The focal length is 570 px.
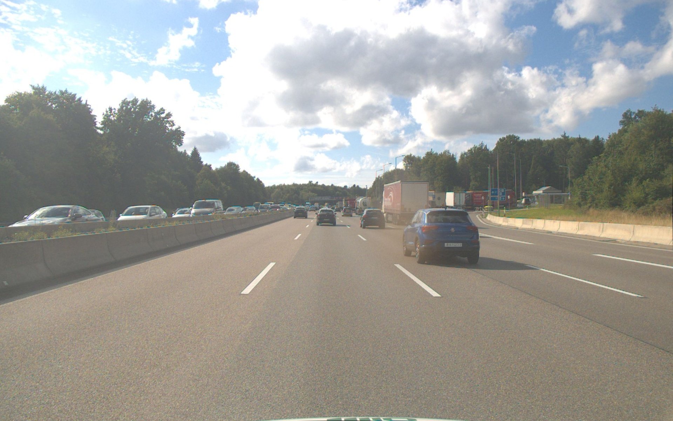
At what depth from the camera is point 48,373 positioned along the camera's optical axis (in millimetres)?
5265

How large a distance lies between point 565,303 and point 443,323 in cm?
285

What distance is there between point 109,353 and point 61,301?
386 cm

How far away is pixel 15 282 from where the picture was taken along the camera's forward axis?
1039 cm

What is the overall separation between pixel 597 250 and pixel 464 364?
18.3 metres

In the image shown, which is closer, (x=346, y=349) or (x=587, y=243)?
(x=346, y=349)

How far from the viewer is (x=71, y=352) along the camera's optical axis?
6.00m

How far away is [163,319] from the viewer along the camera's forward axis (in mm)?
7903

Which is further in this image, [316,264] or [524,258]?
[524,258]

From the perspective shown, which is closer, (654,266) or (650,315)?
(650,315)

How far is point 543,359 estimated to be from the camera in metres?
5.85

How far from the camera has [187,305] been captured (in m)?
8.96

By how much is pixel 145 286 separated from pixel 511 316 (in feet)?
22.5

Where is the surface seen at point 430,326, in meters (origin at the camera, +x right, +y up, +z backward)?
(1.18, -1.51, -7.56)

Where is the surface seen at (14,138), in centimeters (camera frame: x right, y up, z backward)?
(-4576, 915, -7898)

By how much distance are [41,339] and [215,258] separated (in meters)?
10.5

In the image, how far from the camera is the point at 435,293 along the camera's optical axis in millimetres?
10394

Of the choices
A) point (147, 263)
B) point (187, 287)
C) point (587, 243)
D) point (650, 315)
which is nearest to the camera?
point (650, 315)

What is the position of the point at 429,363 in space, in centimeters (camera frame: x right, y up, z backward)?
(89, -151, -576)

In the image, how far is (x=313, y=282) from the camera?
38.9 ft

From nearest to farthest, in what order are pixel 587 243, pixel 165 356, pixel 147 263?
1. pixel 165 356
2. pixel 147 263
3. pixel 587 243

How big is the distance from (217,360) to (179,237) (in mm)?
17578

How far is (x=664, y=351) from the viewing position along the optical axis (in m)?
6.24
